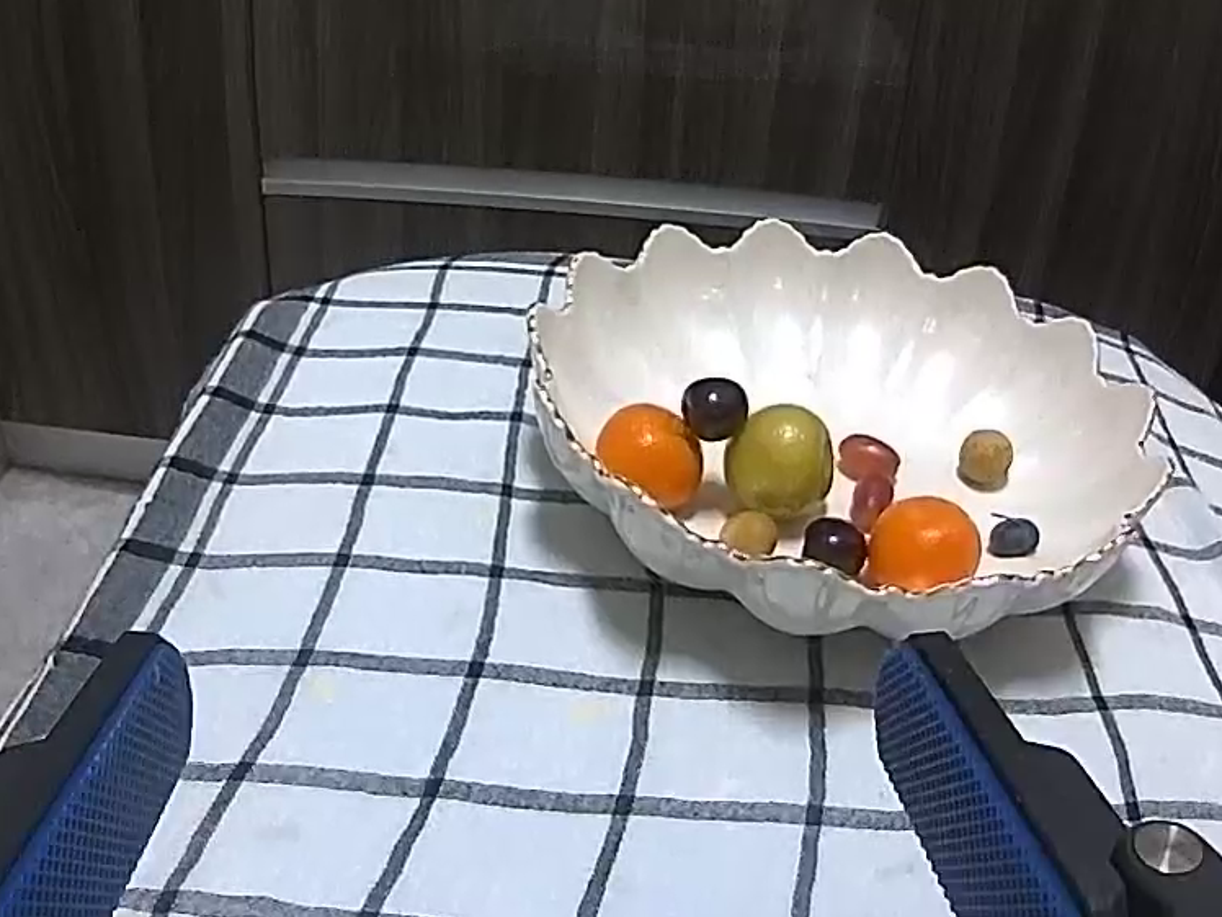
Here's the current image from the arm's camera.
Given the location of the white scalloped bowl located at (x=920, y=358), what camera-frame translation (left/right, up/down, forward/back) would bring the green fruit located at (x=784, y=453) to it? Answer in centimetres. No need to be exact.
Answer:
Right: 10 centimetres, up: 4 centimetres and forward: 11 centimetres.
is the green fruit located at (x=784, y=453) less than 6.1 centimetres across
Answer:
Yes.
